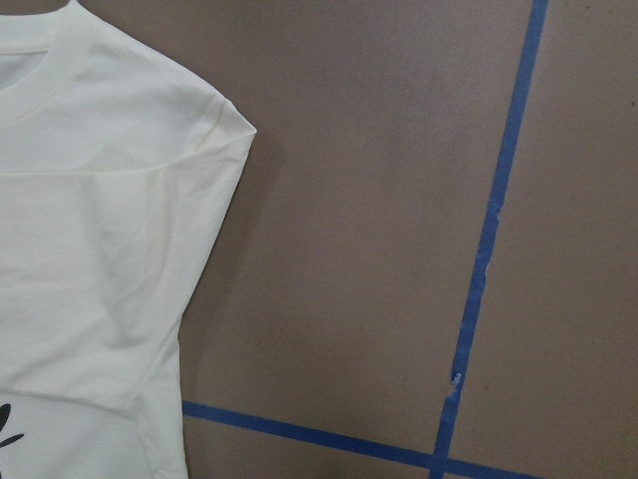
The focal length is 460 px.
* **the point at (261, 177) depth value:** 0.32 m
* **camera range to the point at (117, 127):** 0.32 m
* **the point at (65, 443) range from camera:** 0.31 m
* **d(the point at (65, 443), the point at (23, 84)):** 0.25 m
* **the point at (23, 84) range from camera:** 0.32 m
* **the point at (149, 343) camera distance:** 0.31 m
